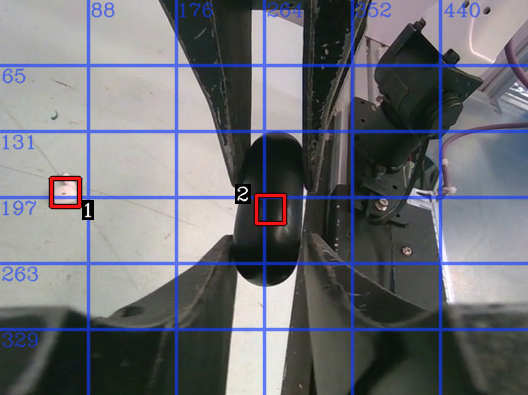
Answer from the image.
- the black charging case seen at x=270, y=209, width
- 0.024 m
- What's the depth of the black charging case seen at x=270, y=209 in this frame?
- 0.126 m
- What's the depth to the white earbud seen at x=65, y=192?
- 0.279 m
